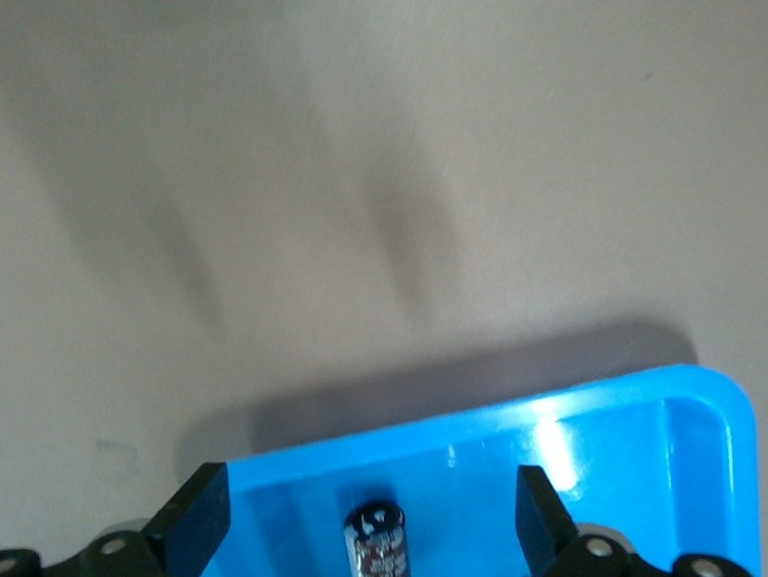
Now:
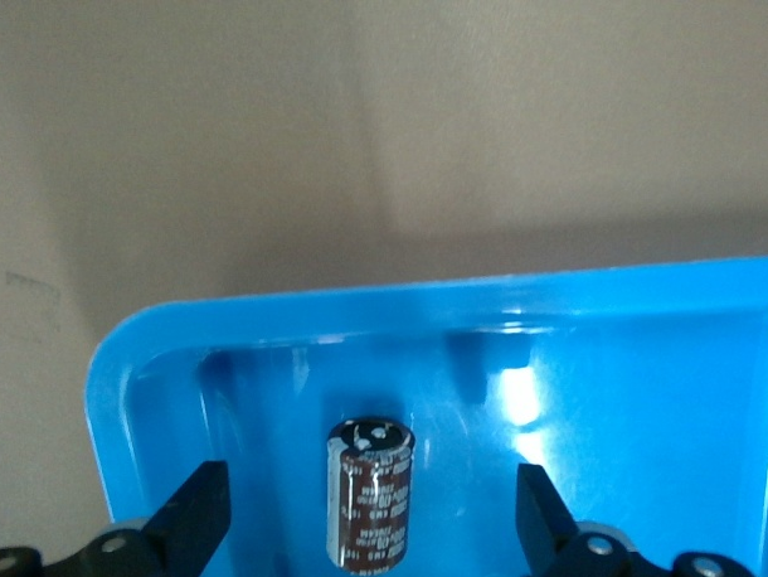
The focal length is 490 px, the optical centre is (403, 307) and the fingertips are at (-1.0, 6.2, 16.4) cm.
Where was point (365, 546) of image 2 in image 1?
out of view
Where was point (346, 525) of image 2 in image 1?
out of view
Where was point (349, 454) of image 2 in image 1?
[360, 540]
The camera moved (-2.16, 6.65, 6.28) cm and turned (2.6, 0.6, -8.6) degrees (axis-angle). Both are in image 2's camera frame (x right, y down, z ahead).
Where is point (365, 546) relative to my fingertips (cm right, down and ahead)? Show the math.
In image 1: out of view, so can't triangulate
Depth ~ 16.3 cm
Right of the camera = (x - centre x) * depth / focal length = (365 - 403) * 16.3 / 490 = -1.3 cm
Down from the camera = (y - centre y) * depth / focal length = (546 - 307) * 16.3 / 490 = 8.0 cm
From the fingertips = (right, down, depth) - fingertips = (-1.3, 8.0, 16.3) - (-1.0, 6.2, 16.4) = (-0.3, 1.8, -0.1) cm
Is that point where the fingertips would close? maybe
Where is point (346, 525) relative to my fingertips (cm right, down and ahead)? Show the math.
In image 1: out of view, so can't triangulate
Depth ~ 16.3 cm
Right of the camera = (x - centre x) * depth / focal length = (346 - 403) * 16.3 / 490 = -1.9 cm
Down from the camera = (y - centre y) * depth / focal length = (525 - 307) * 16.3 / 490 = 7.3 cm
From the fingertips = (right, down, depth) - fingertips = (-1.9, 7.3, 16.3) - (-1.0, 6.2, 16.4) = (-0.9, 1.1, -0.1) cm
Is that point where the fingertips would close? maybe
